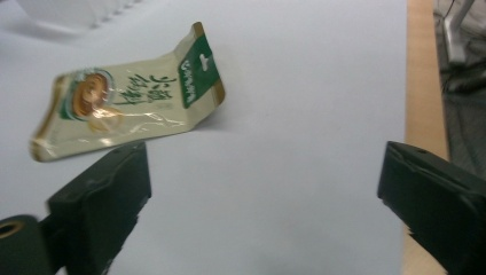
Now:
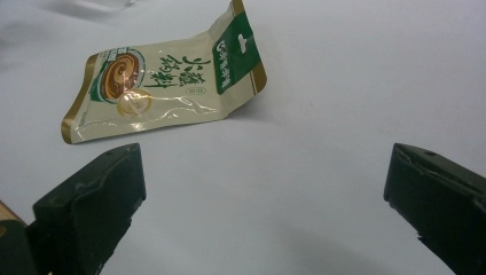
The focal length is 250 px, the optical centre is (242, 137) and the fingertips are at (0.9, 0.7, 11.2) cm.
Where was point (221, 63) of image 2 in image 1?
[186, 80]
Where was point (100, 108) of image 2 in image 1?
[70, 126]
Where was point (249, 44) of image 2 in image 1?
[209, 62]
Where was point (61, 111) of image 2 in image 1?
[28, 131]
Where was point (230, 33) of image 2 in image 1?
[193, 53]
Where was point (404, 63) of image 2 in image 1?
[343, 76]
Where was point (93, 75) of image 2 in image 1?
[62, 95]
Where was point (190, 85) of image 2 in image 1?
[158, 101]
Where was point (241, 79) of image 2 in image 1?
[204, 94]
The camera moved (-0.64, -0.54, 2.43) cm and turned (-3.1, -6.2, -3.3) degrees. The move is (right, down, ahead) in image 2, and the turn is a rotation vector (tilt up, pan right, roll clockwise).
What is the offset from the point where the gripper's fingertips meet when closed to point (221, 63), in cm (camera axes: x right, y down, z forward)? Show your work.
Match in image 1: (186, 80)
Lens distortion: small
Without the rotation = (186, 80) rotated by (3.1, 6.2, 3.3) degrees = (217, 64)
Disparity in x = 217 - 221 = -4 px, too small to triangulate
Estimated depth ≈ 23.2 cm
Right of the camera = (x - centre x) * depth / focal length = (221 - 242) * 23.2 / 250 = -1.9 cm
Down from the camera = (y - centre y) * depth / focal length = (63 - 137) * 23.2 / 250 = -6.9 cm
Offset = (right, down, depth) - fingertips = (-1.9, -6.9, 23.2) - (0.9, 0.7, 11.2) = (-2.8, -7.6, 12.0) cm
Between the fingers? no
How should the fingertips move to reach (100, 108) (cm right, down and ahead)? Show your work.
Match in image 1: (70, 126)
Lens distortion: small
Without the rotation = (70, 126) rotated by (3.1, 6.2, 3.3) degrees = (108, 105)
Disparity in x = 108 - 100 = 8 px, too small to triangulate
Estimated depth ≈ 21.0 cm
Right of the camera ≈ -12.1 cm
Down from the camera ≈ -2.5 cm
Offset = (right, down, depth) - fingertips = (-12.1, -2.5, 21.0) - (0.9, 0.7, 11.2) = (-13.0, -3.2, 9.8) cm
Between the fingers? no
